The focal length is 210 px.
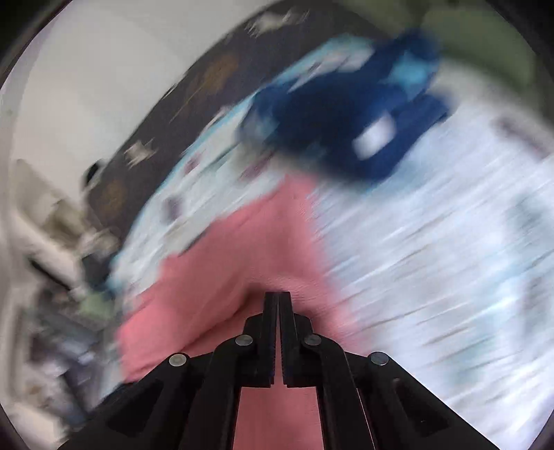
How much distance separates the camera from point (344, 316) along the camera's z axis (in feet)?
0.419

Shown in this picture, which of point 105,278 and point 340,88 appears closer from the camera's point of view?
point 340,88

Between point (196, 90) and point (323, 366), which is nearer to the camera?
point (323, 366)

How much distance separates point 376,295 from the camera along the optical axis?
12.3 centimetres

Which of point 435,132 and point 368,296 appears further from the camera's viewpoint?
point 435,132

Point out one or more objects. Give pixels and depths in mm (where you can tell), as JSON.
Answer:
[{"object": "pink garment", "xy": [242, 249]}, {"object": "navy garment", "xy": [346, 121], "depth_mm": 138}]

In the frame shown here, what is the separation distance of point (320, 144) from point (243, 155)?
42.6cm

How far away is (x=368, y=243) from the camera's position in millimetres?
147

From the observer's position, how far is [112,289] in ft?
3.056

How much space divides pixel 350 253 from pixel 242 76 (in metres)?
0.837

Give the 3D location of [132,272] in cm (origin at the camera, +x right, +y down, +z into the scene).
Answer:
(-61.9, 12.1, 74.2)

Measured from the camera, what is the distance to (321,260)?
16.4 centimetres

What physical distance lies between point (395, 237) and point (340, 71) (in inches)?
6.41

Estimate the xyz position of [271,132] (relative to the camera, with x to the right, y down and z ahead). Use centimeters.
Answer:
(-0.9, -12.9, 22.5)

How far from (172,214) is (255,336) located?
702mm

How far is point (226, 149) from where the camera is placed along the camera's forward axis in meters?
0.588

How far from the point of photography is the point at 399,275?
0.393 feet

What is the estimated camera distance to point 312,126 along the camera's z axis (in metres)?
0.165
